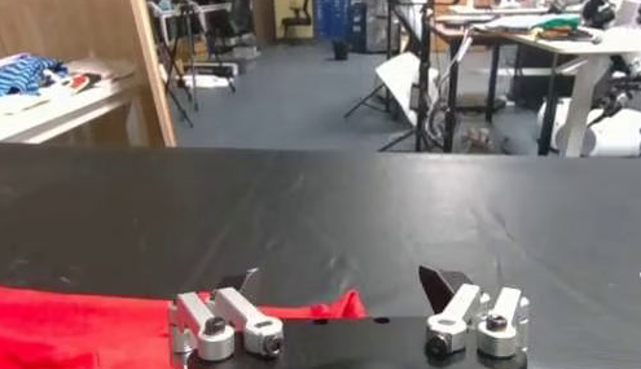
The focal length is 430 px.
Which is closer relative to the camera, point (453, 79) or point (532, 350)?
point (532, 350)

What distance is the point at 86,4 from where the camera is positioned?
1342 millimetres

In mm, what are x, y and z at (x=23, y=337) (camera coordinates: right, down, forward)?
(-187, 96, 268)

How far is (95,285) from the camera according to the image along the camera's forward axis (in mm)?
347

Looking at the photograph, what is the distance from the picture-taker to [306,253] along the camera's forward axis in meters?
0.377

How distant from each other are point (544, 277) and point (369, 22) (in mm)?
6081

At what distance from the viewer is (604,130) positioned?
2.355m

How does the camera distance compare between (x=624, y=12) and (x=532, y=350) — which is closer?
(x=532, y=350)

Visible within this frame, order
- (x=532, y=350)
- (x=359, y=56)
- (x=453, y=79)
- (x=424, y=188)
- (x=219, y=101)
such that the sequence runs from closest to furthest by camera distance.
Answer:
(x=532, y=350) < (x=424, y=188) < (x=453, y=79) < (x=219, y=101) < (x=359, y=56)

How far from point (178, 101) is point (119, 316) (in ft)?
12.115

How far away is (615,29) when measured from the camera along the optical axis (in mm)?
1343

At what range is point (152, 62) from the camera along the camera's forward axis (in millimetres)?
1024

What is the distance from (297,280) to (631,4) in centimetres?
152.7

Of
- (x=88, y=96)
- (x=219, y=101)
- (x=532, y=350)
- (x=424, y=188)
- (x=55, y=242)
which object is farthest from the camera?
(x=219, y=101)

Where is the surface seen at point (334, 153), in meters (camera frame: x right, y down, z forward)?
(0.019, -0.042, 0.573)

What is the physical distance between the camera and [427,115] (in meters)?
2.433

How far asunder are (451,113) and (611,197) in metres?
1.763

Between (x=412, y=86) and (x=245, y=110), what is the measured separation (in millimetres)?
1441

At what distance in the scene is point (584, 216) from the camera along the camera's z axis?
40.6 cm

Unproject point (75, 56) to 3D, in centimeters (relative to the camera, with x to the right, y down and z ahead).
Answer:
(-81.6, -42.8, 140.2)

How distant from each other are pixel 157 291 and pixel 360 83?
166.83 inches

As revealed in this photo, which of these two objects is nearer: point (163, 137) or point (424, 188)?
point (424, 188)

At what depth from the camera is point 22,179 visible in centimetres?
54.7
